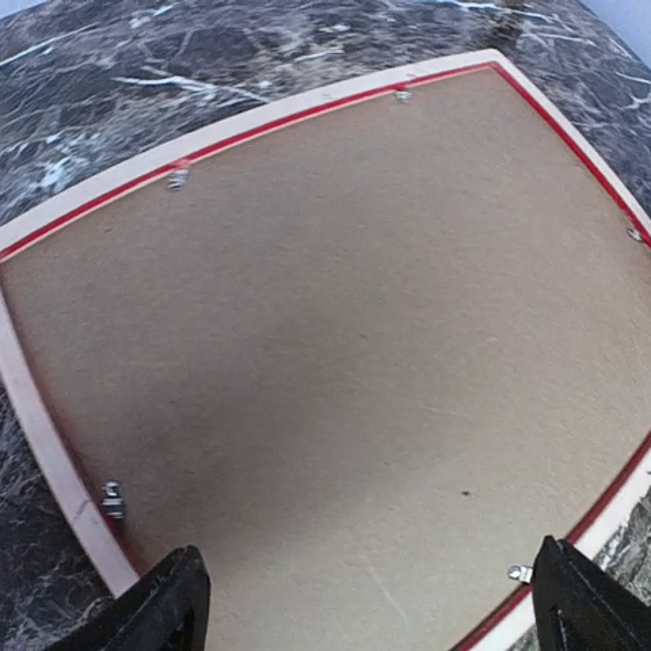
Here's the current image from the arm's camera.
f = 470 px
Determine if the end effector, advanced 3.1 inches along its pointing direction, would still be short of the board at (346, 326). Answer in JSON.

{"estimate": true}

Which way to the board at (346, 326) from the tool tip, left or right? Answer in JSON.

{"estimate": "left"}

